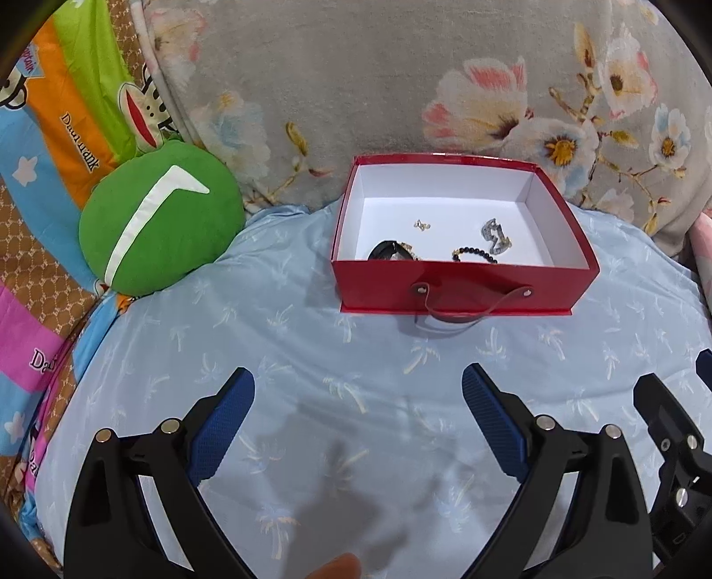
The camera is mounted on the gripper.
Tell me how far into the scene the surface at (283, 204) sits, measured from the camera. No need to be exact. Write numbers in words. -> twenty-one inches
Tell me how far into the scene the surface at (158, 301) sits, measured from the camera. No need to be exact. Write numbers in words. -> sixteen inches
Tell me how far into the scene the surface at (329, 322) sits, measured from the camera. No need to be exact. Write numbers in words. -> thirteen inches
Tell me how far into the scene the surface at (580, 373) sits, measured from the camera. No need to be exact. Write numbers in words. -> nine inches
